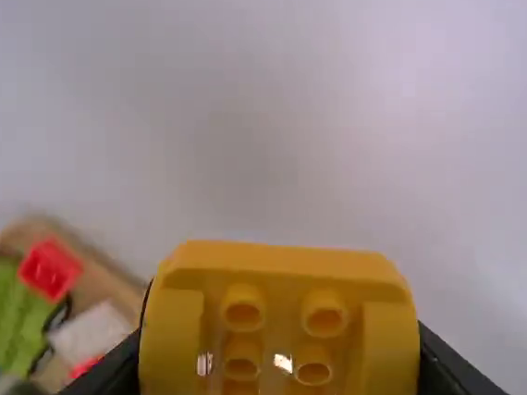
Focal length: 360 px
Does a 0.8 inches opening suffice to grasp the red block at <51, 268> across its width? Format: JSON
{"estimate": false}
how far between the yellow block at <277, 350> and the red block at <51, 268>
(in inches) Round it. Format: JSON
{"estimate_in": 9}
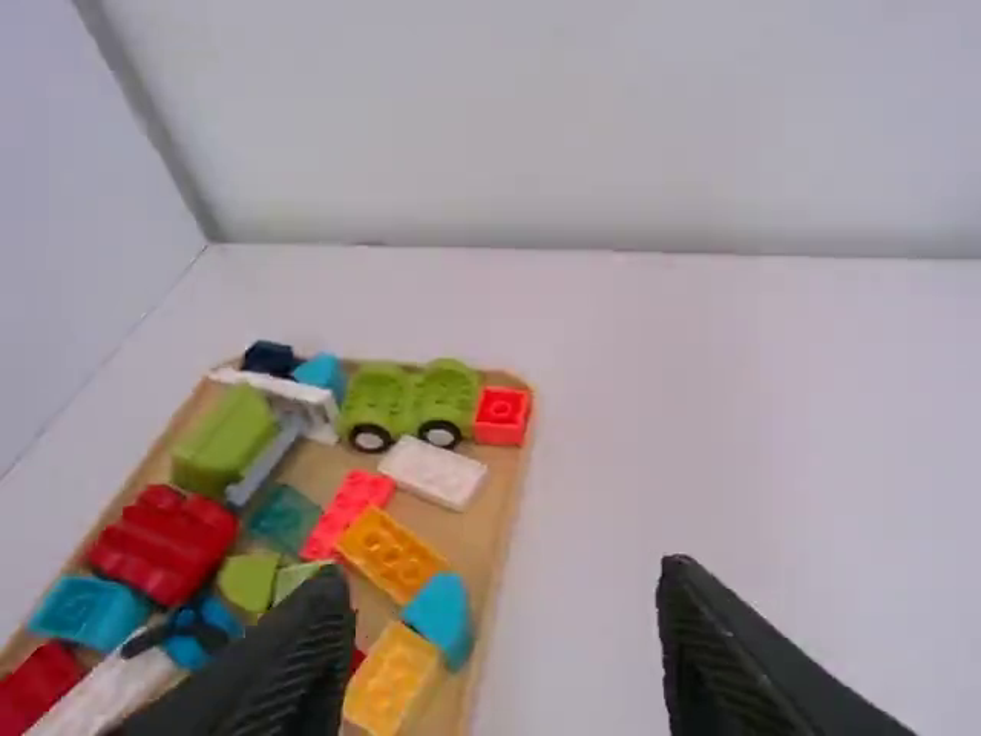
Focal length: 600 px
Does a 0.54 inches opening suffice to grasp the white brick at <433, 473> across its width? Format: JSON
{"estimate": false}
